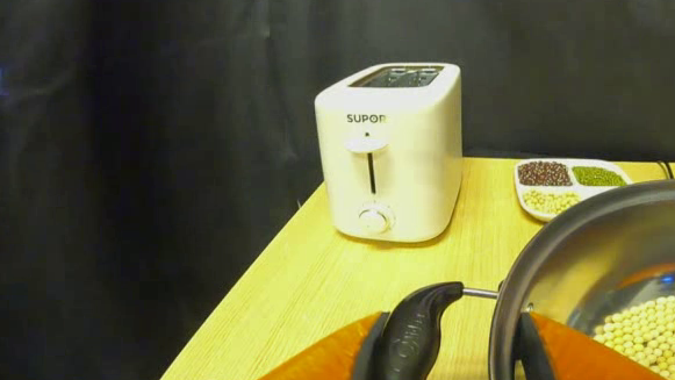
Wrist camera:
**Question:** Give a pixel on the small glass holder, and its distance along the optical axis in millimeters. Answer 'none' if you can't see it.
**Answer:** none

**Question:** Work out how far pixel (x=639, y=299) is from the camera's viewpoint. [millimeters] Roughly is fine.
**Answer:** 166 millimetres

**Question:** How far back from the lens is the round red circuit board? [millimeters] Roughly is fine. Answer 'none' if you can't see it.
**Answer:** none

